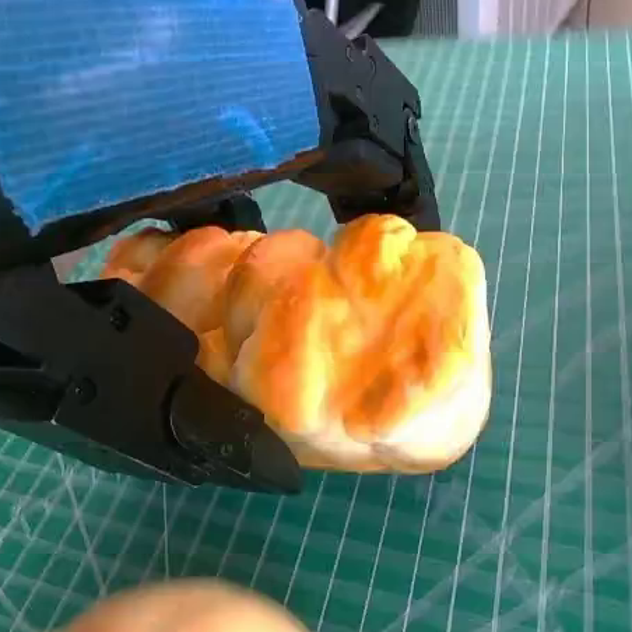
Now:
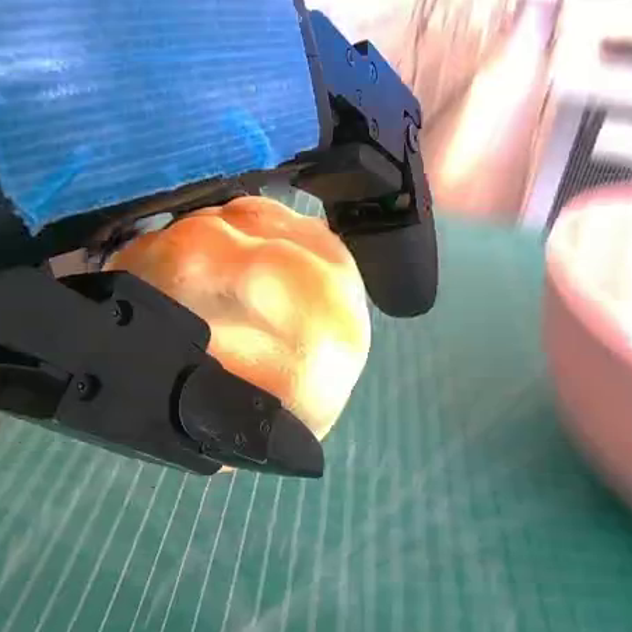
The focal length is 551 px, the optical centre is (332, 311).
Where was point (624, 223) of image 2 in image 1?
out of view
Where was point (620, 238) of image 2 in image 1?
out of view
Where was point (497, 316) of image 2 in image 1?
out of view
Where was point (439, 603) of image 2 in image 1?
out of view
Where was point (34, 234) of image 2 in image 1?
on the gripper
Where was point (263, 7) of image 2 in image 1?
moved
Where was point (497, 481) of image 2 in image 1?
out of view
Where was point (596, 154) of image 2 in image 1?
out of view
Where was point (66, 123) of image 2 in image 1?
on the gripper
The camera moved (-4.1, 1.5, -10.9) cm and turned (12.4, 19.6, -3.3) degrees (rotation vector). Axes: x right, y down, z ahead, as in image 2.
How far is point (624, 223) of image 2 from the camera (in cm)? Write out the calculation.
In image 1: out of view, so can't triangulate
Depth ≈ 28.2 cm
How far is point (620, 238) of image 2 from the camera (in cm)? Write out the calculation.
In image 1: out of view, so can't triangulate
Depth ≈ 28.3 cm
